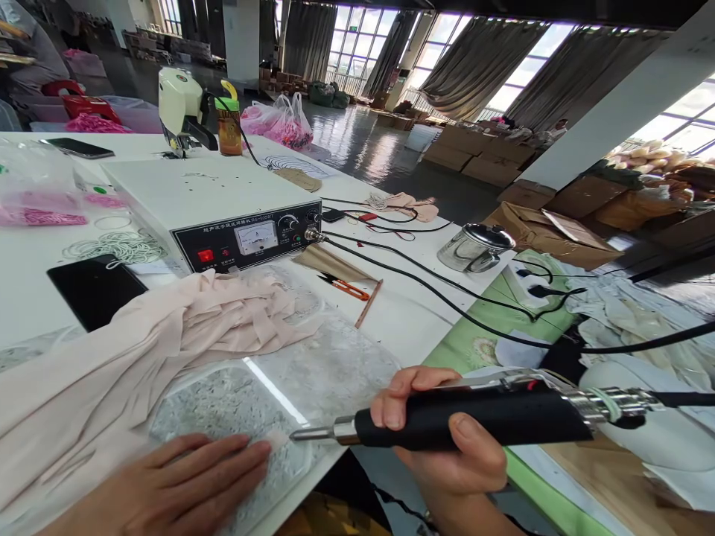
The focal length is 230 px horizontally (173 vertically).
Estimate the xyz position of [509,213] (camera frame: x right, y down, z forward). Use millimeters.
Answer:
(663, -323, 1192)

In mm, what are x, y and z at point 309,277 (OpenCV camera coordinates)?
(-88, 23, 401)

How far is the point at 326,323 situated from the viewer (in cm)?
33.4

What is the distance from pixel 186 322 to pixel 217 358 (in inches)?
2.75

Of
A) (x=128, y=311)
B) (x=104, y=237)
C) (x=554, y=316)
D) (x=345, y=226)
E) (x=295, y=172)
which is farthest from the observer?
(x=295, y=172)

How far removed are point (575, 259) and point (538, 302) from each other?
2.052ft

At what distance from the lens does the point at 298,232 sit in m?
0.407

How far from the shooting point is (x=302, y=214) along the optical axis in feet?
1.292

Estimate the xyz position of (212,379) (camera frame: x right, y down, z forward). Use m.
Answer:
(-0.158, 0.161, 0.228)

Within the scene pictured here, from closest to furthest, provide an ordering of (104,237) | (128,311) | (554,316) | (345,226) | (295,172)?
(128,311), (104,237), (345,226), (554,316), (295,172)

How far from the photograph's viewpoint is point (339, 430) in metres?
0.198

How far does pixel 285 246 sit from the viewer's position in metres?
0.403

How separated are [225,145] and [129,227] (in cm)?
55.9

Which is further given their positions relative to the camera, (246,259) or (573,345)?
(573,345)

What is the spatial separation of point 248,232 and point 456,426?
1.108 ft

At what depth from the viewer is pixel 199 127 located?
496mm

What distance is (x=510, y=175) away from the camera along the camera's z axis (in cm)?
553.2

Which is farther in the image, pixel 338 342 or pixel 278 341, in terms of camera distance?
pixel 338 342

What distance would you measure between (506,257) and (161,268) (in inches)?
32.71

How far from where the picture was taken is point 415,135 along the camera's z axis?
22.735 ft

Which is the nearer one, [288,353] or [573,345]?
[288,353]

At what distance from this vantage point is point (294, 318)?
12.64 inches

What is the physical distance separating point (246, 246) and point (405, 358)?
1.012ft
